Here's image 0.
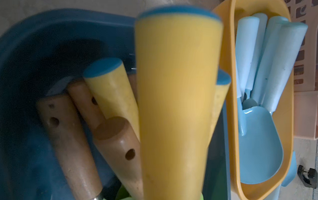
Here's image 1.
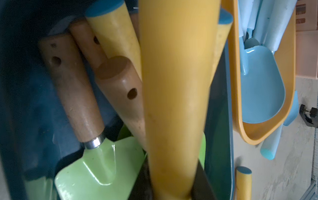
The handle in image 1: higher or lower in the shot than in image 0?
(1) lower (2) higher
2
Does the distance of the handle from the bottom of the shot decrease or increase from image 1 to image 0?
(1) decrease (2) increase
1
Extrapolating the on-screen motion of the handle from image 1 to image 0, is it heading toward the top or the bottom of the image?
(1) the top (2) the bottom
2
